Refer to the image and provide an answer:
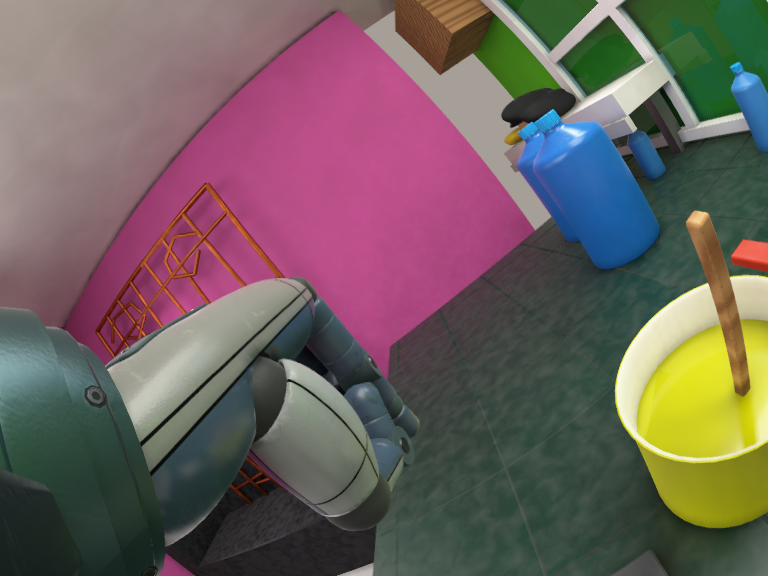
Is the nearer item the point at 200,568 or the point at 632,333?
the point at 632,333

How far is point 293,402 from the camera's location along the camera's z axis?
77 mm

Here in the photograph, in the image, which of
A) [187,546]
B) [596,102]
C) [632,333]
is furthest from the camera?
[187,546]

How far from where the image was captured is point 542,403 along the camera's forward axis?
0.702 meters

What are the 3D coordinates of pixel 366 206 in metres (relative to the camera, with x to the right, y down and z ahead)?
(-0.095, -0.442, 1.879)

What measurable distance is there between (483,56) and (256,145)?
1.750 metres

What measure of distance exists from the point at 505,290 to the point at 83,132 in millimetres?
2008

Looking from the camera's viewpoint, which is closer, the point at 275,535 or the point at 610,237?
the point at 610,237

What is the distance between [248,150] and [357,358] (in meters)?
2.038

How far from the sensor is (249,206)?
1901 mm

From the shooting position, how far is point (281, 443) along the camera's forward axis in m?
0.074

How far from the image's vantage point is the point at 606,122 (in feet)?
3.527

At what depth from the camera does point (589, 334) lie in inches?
30.16

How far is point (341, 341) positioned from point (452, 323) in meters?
1.446

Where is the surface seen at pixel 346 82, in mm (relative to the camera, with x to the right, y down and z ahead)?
(-210, -1151, 1742)

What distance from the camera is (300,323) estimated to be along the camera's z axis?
10.6 cm

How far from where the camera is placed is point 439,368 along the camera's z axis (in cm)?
124.9

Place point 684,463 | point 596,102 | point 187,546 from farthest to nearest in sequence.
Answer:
point 187,546 → point 596,102 → point 684,463

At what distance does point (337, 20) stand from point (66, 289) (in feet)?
8.581

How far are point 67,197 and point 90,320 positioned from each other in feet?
4.255

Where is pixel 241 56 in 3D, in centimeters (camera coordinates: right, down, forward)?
(-77.1, -125.3, 151.8)

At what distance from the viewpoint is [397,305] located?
1.981 meters

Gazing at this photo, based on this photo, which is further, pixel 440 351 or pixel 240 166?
pixel 240 166
